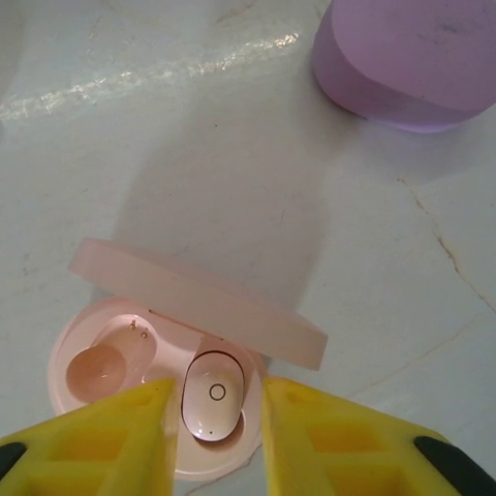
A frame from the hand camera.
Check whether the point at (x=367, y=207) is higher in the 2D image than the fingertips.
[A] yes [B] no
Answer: [A]
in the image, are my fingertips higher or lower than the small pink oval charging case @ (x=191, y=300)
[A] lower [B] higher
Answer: [A]
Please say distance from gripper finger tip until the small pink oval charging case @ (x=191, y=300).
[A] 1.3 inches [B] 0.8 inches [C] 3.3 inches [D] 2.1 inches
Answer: [A]
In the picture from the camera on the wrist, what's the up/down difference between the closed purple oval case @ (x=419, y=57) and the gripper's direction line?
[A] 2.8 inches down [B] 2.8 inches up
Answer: [B]
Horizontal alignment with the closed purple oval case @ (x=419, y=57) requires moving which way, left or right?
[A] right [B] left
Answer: [A]
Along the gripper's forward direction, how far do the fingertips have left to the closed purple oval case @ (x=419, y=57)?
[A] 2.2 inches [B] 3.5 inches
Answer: [A]
